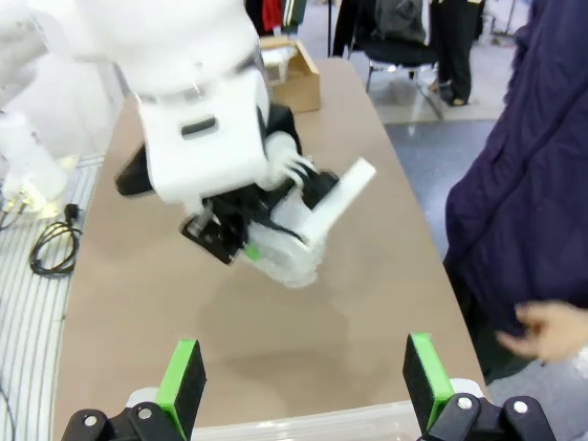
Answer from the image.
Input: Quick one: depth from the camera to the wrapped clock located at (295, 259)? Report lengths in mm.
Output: Around 342 millimeters
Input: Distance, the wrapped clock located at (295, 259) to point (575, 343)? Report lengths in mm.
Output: Around 384 millimeters
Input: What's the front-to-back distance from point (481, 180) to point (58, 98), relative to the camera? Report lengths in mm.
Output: Around 1133 millimeters
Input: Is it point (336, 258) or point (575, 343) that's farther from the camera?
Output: Point (336, 258)
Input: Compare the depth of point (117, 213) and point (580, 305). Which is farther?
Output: Point (117, 213)
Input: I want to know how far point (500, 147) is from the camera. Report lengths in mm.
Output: Around 530 millimeters
